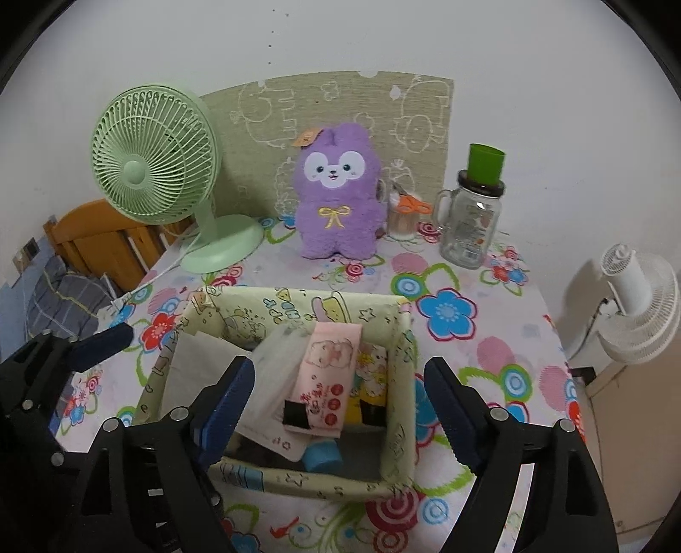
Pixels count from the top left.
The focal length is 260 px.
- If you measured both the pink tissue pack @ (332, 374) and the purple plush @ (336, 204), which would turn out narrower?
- the pink tissue pack
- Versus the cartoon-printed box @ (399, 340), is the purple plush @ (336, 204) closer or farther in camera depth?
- farther
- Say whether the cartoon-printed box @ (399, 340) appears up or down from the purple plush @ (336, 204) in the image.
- down
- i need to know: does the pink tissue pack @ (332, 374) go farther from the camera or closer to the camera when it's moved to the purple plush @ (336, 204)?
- farther
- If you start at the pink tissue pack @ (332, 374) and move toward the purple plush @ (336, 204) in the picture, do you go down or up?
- up
